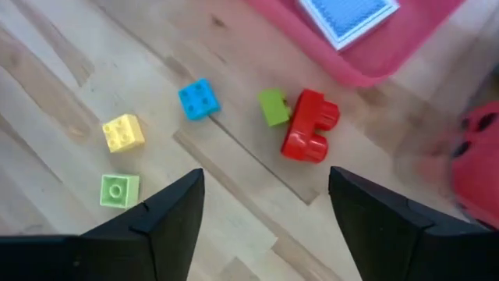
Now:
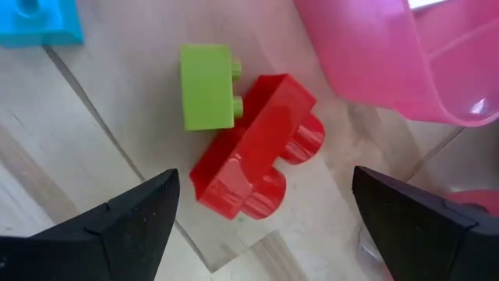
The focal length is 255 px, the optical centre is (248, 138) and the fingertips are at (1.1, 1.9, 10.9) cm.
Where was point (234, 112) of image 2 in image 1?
[287, 114]
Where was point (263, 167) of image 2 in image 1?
[308, 134]
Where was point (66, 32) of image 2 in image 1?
[215, 106]
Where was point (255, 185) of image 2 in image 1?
[308, 144]
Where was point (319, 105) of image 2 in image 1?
[338, 97]
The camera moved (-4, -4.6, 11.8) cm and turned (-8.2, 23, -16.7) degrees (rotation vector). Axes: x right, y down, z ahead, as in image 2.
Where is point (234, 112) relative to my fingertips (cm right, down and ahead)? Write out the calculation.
Match in image 1: (287, 114)
Lens distortion: small
With the camera's turn undone = (287, 114) rotated by (8.2, -23, 16.7) degrees = (195, 73)
Shift in x = 195 − 234 = -39 px
Pixels from centre = 195 − 248 = -53 px
Depth = (focal length × move right − pixels from centre × move ahead) / shift = (255 × (-4) − (-53) × 11.8) / (-39) = (-1020 − (-625.4)) / (-39) = -394.6 / (-39) = 10.1 cm
Right of the camera = (x − centre x) × depth / focal length = (234 − 248) × 10.1 / 255 = -0.6 cm
Down from the camera = (y − centre y) × depth / focal length = (112 − 138) × 10.1 / 255 = -1.0 cm
Offset = (right, down, depth) − fingertips = (-0.6, -1.0, 10.1) − (1.1, 1.9, 10.9) = (-1.7, -2.9, -0.8) cm
Between the fingers? no
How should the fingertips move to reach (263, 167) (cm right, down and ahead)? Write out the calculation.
Match in image 1: (308, 134)
Lens distortion: small
With the camera's turn undone = (308, 134) rotated by (8.2, -23, 16.7) degrees = (210, 100)
Shift in y = 100 − 167 = -67 px
Pixels from centre = 100 − 138 = -38 px
Depth = (focal length × move down − pixels from centre × move ahead) / shift = (255 × (-4.6) − (-38) × 11.8) / (-67) = (-1173 − (-448.4)) / (-67) = -724.6 / (-67) = 10.8 cm
Right of the camera = (x − centre x) × depth / focal length = (263 − 248) × 10.8 / 255 = 0.6 cm
Down from the camera = (y − centre y) × depth / focal length = (167 − 138) × 10.8 / 255 = 1.2 cm
Offset = (right, down, depth) − fingertips = (0.6, 1.2, 10.8) − (1.1, 1.9, 10.9) = (-0.5, -0.7, -0.1) cm
Between the fingers? yes
